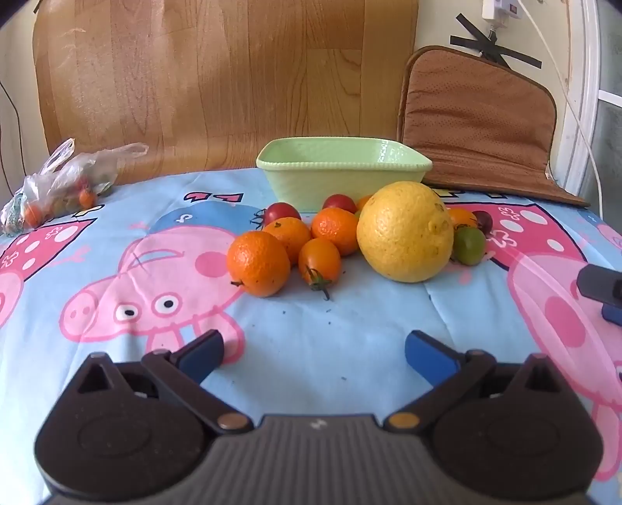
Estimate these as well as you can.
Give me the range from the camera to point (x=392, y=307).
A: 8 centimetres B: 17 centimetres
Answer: B: 17 centimetres
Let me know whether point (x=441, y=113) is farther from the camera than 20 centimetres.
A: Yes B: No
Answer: A: Yes
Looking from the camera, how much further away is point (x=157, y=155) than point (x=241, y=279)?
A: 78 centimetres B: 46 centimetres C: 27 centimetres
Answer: C: 27 centimetres
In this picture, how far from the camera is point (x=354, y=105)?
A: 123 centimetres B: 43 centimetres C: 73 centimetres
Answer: B: 43 centimetres
